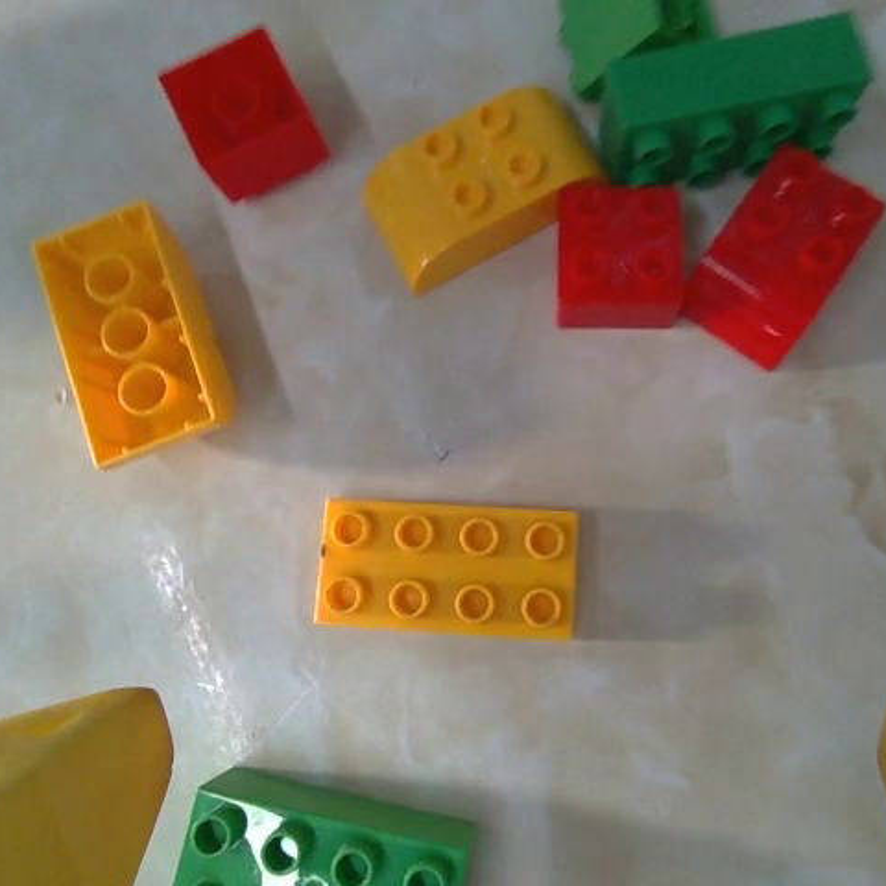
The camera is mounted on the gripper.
[request] Starting your eye at the green block at (x=261, y=829) in the image and moving it to the yellow studded lego at (x=462, y=192), does your gaze move right or left?
[reply] right
[request] In OpenGL-style texture coordinates with v = 0 at the bottom of the image, which has the smaller v, the yellow brick at (x=405, y=567) or the green block at (x=261, y=829)?
[reply] the green block
[request] If a level laser beam moves downward across the image from its top, which of the yellow brick at (x=405, y=567) or the yellow studded lego at (x=462, y=192) does it cross first?
[reply] the yellow studded lego
[request] Using pixel coordinates with the origin at the top-left corner, does the yellow studded lego at (x=462, y=192) have a smaller x value than the green block at (x=261, y=829)?
[reply] no
